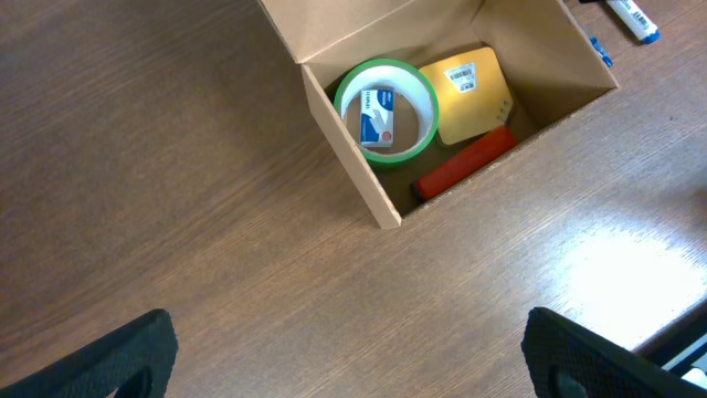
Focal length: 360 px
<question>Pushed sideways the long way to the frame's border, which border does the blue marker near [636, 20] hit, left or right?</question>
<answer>left</answer>
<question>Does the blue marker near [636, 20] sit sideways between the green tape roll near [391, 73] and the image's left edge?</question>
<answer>no</answer>
